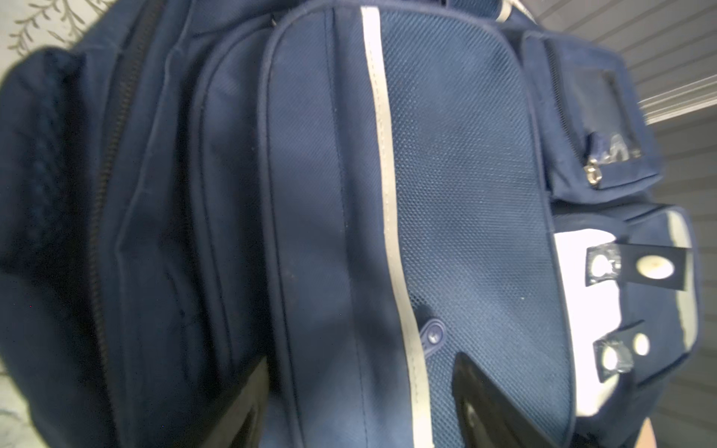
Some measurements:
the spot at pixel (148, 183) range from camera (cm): 8.3
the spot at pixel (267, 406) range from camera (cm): 9.1
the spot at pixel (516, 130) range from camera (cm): 14.8
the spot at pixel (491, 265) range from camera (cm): 12.9
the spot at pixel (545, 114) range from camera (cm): 16.2
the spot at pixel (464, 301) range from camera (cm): 11.9
